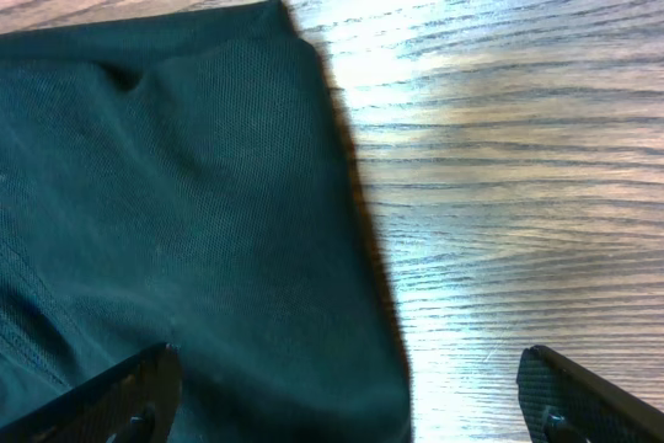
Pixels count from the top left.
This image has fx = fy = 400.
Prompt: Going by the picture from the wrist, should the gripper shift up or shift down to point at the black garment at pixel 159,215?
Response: Go up to aim at the black garment at pixel 159,215.

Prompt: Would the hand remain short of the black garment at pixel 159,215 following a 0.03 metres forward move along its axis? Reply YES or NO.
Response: YES.

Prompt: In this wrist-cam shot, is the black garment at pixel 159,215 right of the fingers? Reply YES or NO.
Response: NO.

